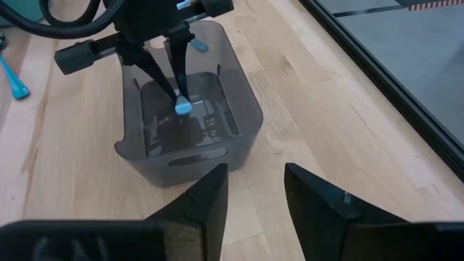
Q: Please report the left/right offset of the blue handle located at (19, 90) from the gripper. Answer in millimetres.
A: left 315 mm
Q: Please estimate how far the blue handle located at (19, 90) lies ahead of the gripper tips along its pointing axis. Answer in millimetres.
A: 233 mm
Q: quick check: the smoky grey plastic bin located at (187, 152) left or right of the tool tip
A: left
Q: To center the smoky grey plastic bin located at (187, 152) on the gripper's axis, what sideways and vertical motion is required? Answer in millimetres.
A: left 51 mm, down 34 mm
